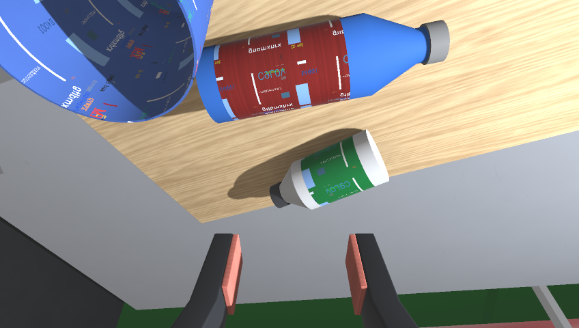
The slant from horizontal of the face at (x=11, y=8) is 87°.
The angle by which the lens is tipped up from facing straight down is 47°.
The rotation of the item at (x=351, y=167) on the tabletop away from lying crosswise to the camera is 32°.
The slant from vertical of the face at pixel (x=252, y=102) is 85°.
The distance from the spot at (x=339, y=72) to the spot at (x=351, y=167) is 0.115m.
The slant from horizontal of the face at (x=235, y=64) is 52°.
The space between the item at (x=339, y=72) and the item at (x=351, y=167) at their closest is 0.058m.
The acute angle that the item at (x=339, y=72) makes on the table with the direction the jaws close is 10°.
